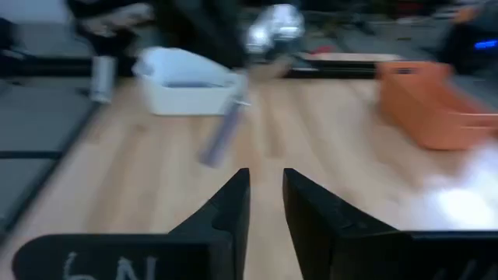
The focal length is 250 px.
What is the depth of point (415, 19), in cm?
443.6
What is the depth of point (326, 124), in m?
0.464
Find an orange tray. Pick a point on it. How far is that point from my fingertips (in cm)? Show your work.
Where the fingertips would meet: at (271, 180), depth ≈ 10.9 cm
Orange tray: at (447, 121), depth ≈ 37.2 cm
Forward = object depth − fingertip depth = 37.2 − 10.9 = 26.3 cm
Right of the fingertips ≈ 28.7 cm
Down from the fingertips ≈ -4.2 cm
Distance = √(forward² + right² + down²) = √(26.3² + 28.7² + (-4.2)²) = 39.2 cm
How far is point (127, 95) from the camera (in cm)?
51.3
